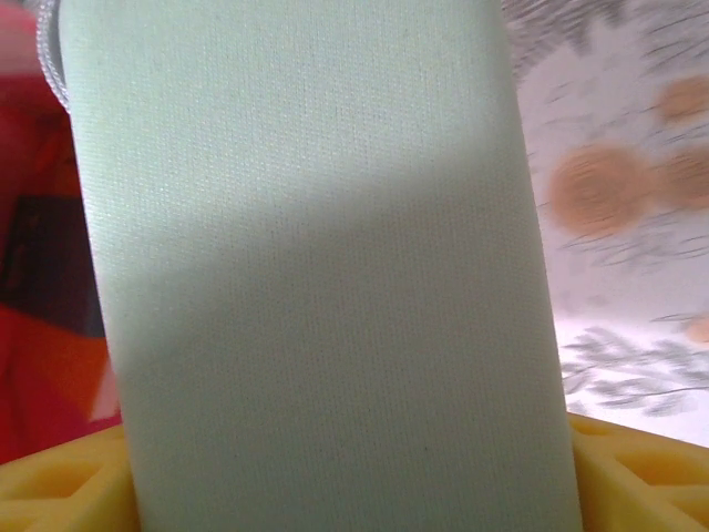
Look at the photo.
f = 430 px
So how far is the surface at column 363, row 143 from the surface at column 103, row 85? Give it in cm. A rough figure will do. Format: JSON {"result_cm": 4}
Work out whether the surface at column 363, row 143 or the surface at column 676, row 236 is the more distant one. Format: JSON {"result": "surface at column 676, row 236"}
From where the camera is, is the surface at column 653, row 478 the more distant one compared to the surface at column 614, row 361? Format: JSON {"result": false}
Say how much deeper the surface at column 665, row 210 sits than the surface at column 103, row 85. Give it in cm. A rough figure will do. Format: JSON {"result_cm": 14}
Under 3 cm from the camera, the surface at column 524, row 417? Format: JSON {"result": false}
